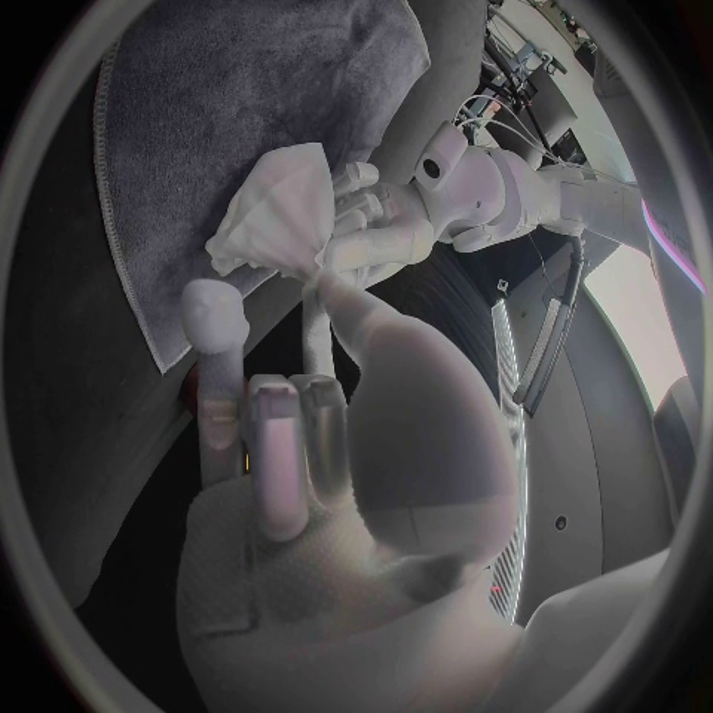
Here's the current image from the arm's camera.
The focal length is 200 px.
the point at <510, 300> depth value (m): 2.07
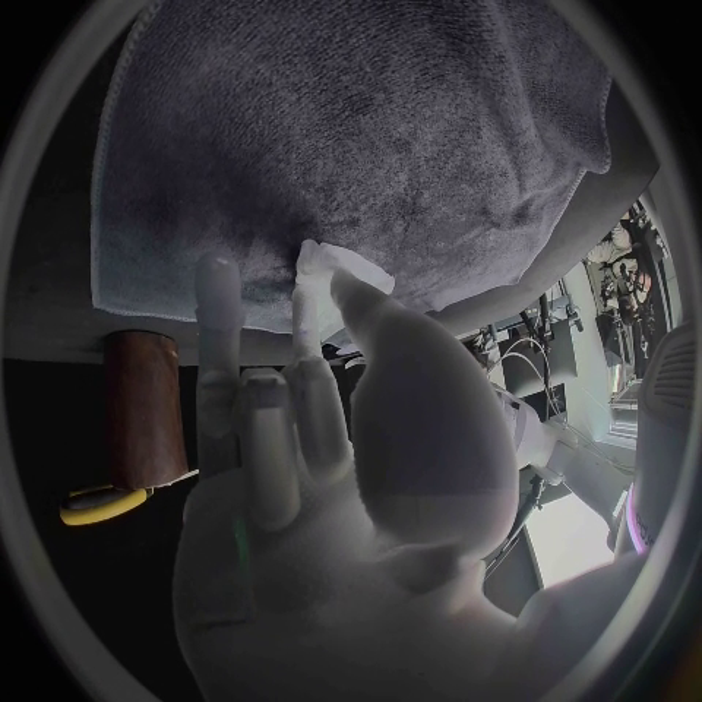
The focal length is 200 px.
the mat at <367, 132> depth value (m): 0.05
